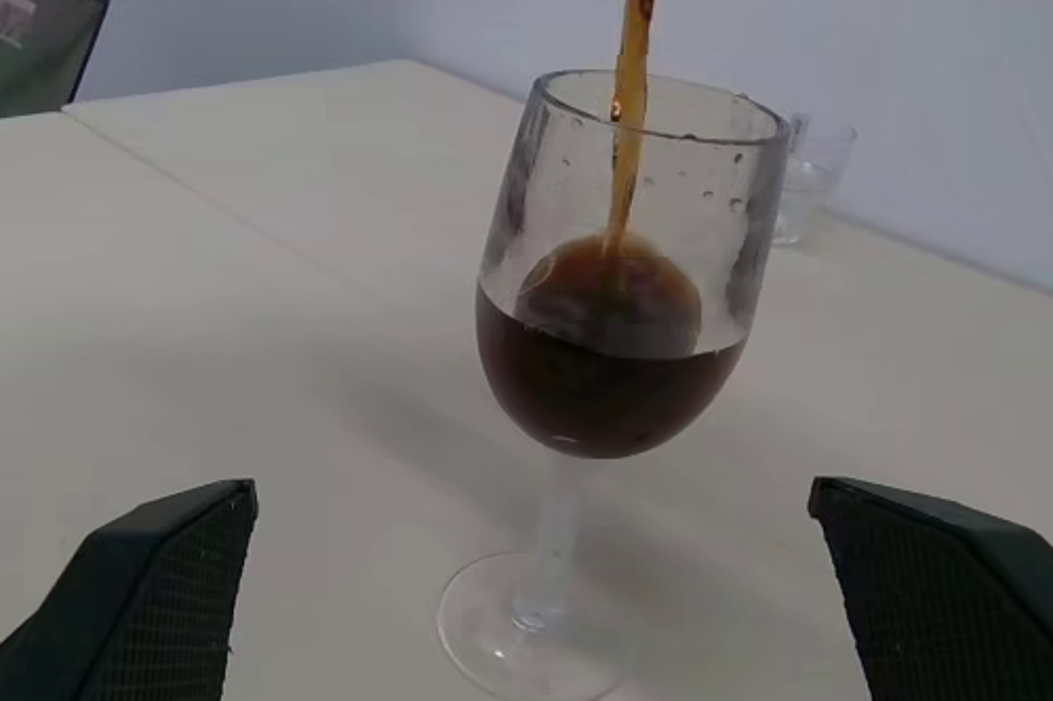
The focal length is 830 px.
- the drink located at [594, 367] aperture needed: 5.7 cm
